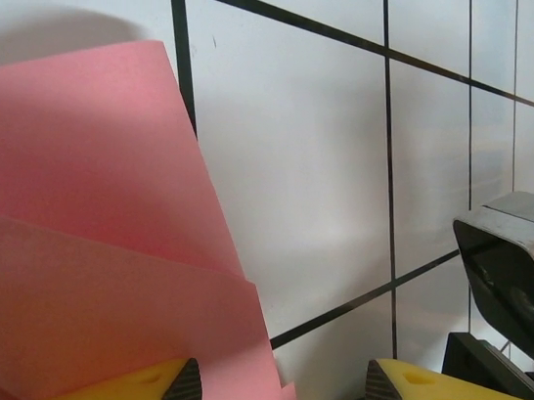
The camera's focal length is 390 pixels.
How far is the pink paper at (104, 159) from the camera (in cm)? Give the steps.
Real size ≈ 4.1 cm
Endpoints: (104, 47), (104, 242)
Size in pixels = 242 − 47 = 195 px
Distance from the camera = focal length × real size / size in pixels = 390 × 4.1 / 195 = 8.2 cm
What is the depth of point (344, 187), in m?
0.144
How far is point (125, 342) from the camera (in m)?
0.081
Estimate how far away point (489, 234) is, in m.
0.104
